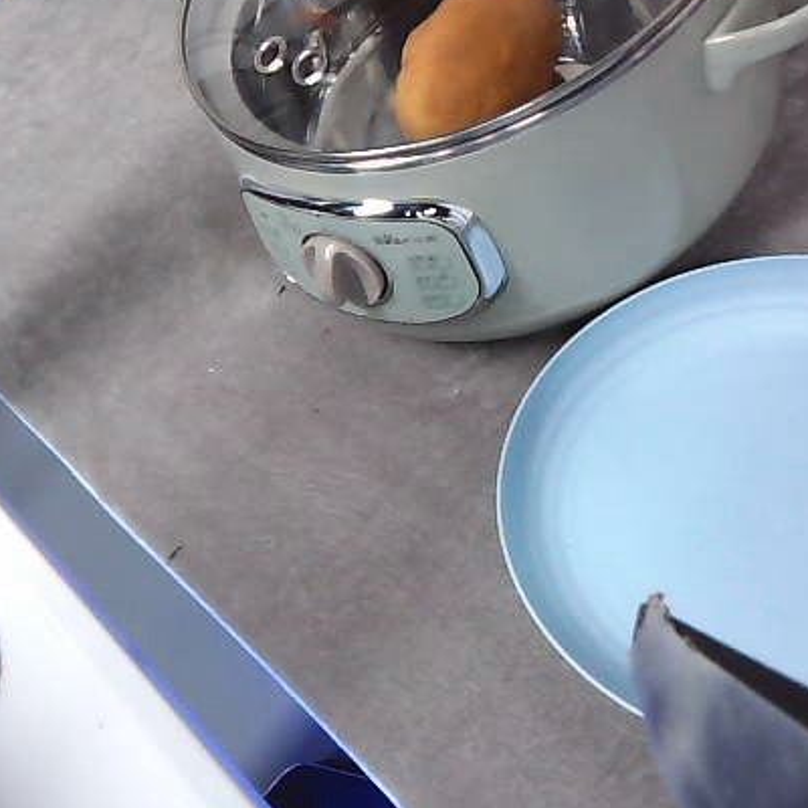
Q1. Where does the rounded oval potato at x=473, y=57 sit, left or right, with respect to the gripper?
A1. Right

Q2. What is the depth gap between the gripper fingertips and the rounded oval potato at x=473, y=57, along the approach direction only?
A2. 30.0cm

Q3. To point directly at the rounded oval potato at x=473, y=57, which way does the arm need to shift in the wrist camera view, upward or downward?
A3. Up

